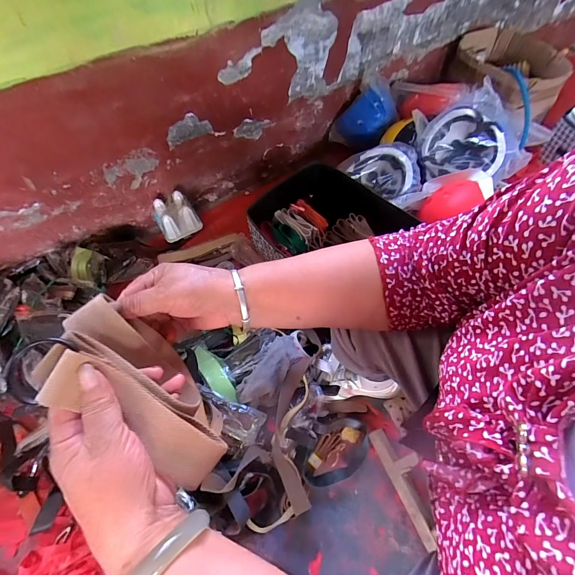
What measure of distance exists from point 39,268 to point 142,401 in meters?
0.901

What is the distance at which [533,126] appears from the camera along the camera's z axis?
102.3 cm

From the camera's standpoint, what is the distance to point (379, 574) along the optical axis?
62.6 centimetres

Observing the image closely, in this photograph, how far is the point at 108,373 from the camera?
0.248m

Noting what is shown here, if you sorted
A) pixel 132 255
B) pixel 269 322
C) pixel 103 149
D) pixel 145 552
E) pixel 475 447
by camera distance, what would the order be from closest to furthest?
pixel 145 552 → pixel 475 447 → pixel 269 322 → pixel 103 149 → pixel 132 255

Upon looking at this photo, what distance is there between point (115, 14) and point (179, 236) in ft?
1.805

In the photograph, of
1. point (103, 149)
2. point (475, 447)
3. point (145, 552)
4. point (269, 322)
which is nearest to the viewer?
point (145, 552)

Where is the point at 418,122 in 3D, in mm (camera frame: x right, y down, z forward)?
(421, -530, 1030)

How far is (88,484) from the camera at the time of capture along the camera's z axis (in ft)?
0.681

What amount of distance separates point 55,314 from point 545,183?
0.922m

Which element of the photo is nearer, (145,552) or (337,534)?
(145,552)

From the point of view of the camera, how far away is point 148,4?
70.2cm

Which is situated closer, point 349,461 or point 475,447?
point 475,447

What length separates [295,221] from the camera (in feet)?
3.284

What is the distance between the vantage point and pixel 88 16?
65.6cm

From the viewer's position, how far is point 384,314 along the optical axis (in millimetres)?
339

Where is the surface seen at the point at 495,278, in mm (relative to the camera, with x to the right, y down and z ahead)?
(167, -8, 262)

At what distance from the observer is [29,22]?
0.613 metres

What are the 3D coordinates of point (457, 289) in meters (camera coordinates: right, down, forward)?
(0.156, 0.002, 0.298)

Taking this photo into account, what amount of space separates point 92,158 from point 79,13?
0.988 feet

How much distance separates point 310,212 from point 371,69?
57.0 centimetres

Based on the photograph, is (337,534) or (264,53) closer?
(337,534)

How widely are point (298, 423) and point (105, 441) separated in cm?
52.5
